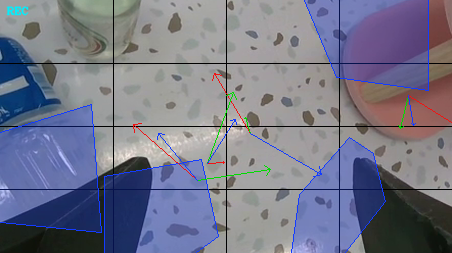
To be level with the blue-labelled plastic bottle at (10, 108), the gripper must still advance 11.8 centimetres.
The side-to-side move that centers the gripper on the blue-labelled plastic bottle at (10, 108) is 19.2 centimetres to the left.
